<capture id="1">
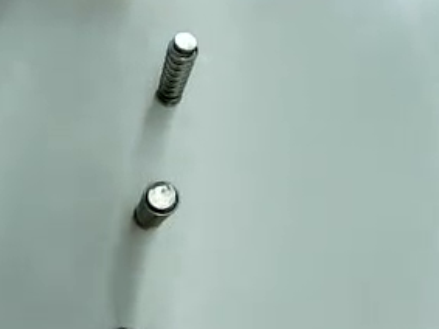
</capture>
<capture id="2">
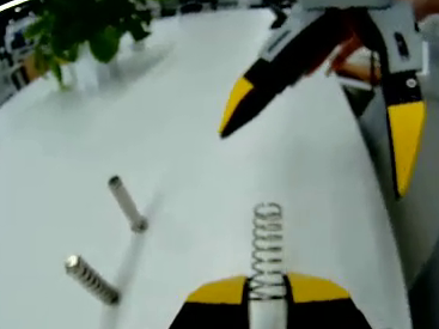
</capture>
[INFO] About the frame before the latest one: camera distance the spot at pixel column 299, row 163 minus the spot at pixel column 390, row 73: -72 mm.
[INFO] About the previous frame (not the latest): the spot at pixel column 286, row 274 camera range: 198 mm.
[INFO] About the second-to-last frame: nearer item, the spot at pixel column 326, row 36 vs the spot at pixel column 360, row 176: The spot at pixel column 360, row 176.
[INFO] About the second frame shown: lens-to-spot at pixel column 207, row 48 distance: 680 mm.
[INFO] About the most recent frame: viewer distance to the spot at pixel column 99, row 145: 346 mm.
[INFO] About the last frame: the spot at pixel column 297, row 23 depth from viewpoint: 172 mm.
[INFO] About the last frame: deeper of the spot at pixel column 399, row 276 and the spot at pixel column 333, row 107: The spot at pixel column 333, row 107.
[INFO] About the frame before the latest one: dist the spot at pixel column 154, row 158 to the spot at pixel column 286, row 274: 109 mm.
